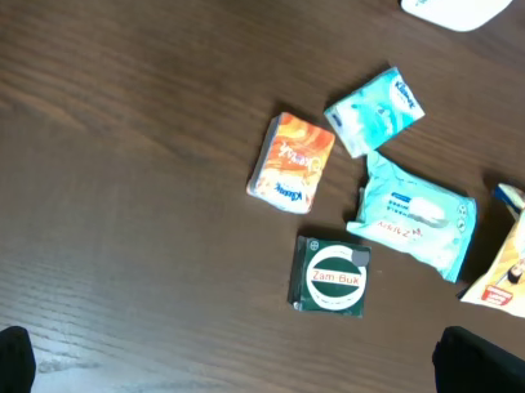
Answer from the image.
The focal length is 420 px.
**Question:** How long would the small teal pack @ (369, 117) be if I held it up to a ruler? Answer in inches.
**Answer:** About 3.0 in.

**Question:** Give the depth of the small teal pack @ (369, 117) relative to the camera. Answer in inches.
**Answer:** Roughly 14.4 in from the viewpoint.

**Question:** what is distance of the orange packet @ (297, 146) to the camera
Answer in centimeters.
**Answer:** The depth is 35.1 cm.

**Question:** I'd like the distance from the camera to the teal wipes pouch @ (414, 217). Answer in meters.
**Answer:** It's 0.369 m away.

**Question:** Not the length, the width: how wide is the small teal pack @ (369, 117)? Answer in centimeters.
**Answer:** About 5.0 cm across.

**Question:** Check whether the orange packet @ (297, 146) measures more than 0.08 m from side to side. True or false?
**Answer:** False.

